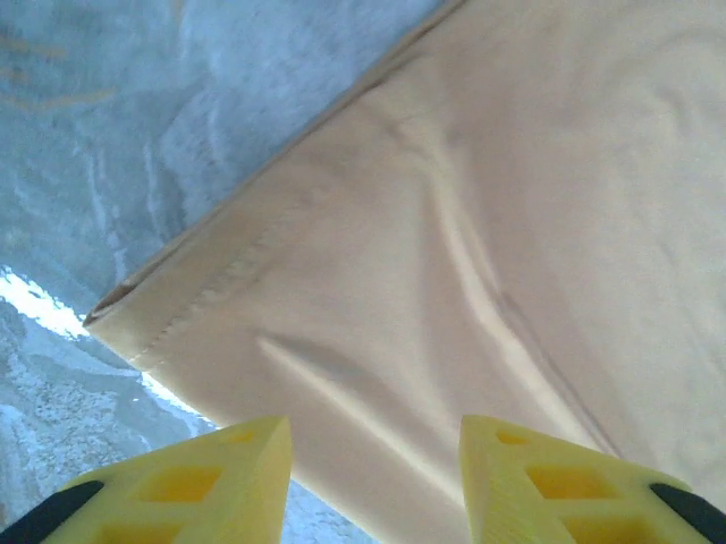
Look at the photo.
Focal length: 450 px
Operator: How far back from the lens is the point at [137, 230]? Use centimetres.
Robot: approx. 11.7 cm
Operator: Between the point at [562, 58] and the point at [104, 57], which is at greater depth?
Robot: the point at [562, 58]
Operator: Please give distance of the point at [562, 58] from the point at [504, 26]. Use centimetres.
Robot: approx. 2.4 cm
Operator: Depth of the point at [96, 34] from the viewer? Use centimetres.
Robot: approx. 10.3 cm
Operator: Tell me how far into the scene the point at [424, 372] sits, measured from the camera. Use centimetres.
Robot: approx. 15.6 cm
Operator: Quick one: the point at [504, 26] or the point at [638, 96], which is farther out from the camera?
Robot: the point at [638, 96]
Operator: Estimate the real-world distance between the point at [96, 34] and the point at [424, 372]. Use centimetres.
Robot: approx. 13.4 cm
